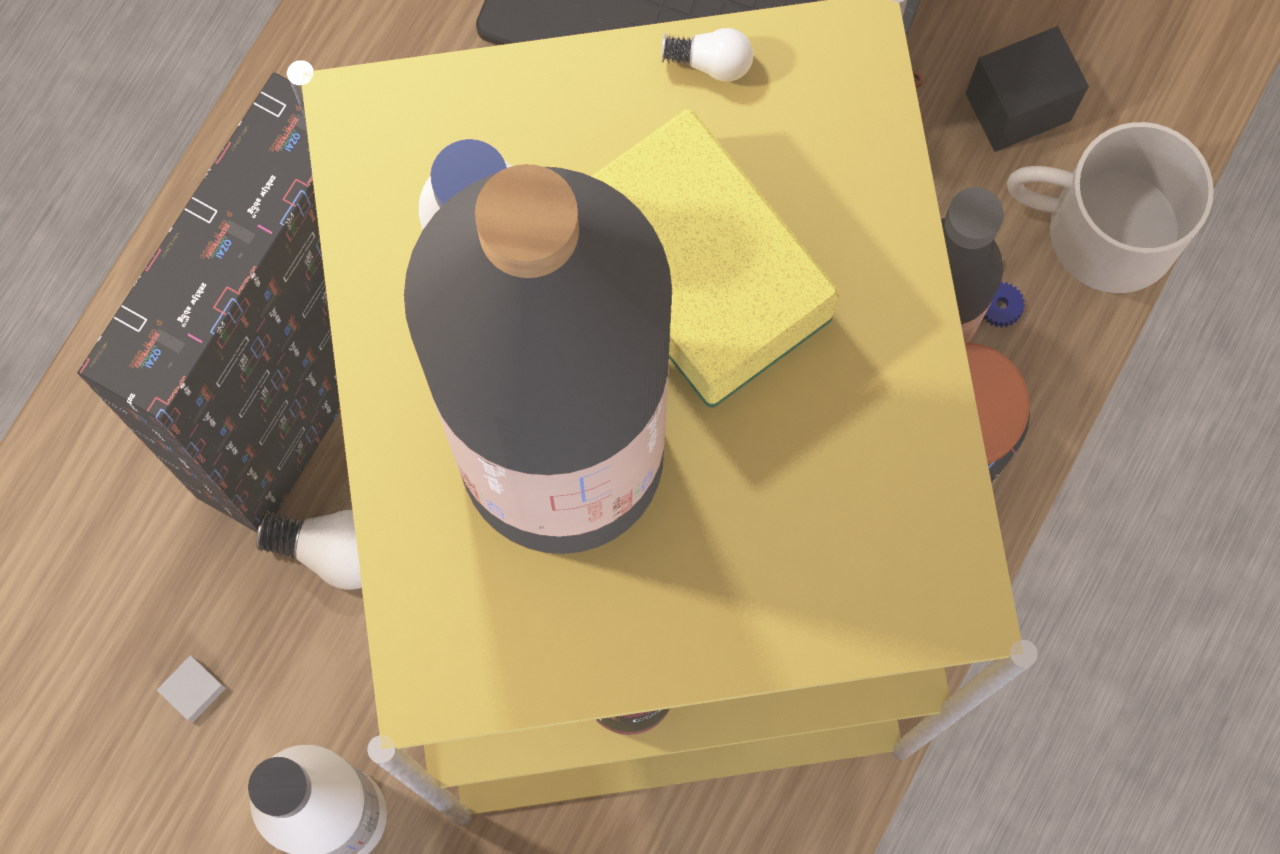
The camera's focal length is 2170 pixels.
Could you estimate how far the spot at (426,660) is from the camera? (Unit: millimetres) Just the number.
915
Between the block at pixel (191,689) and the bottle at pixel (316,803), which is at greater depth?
block
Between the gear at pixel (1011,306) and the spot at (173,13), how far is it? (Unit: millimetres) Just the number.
1178
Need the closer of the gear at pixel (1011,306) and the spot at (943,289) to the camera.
spot at (943,289)
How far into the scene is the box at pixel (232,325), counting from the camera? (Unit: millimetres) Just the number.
1105
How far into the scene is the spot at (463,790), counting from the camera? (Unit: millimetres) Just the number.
1327
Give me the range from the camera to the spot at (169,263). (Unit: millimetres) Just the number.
1096
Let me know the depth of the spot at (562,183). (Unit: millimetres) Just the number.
636
